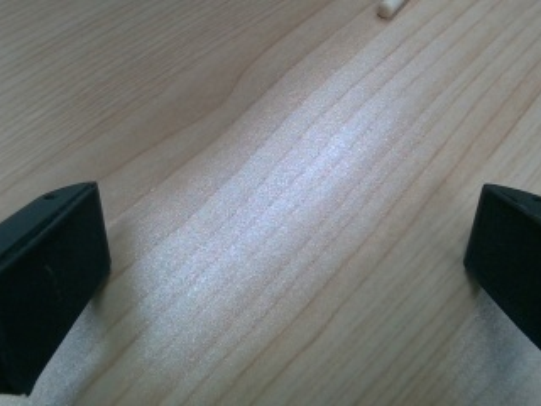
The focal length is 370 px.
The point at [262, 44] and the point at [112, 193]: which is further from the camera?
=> The point at [262, 44]
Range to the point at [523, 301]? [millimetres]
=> 69 mm
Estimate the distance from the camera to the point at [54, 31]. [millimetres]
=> 127 mm
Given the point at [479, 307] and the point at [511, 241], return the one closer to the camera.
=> The point at [511, 241]
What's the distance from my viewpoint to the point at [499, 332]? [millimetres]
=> 96 mm
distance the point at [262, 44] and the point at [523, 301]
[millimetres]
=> 107 mm
